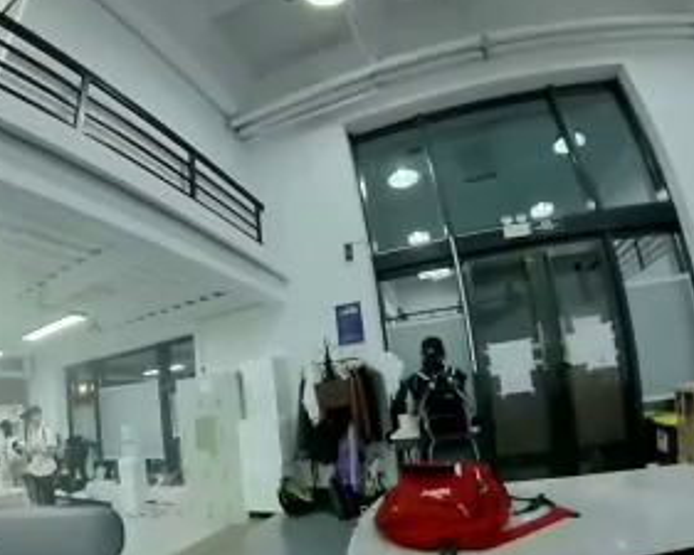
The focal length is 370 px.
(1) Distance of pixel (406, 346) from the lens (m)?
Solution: about 4.11 m
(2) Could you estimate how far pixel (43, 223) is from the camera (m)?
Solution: about 1.89 m
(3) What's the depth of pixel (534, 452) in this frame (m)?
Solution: about 3.42 m
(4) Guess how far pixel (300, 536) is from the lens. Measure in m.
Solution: about 2.56 m
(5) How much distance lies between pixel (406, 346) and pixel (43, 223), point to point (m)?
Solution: about 3.54 m
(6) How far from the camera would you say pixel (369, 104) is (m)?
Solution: about 4.71 m
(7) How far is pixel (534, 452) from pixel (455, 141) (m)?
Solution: about 3.62 m
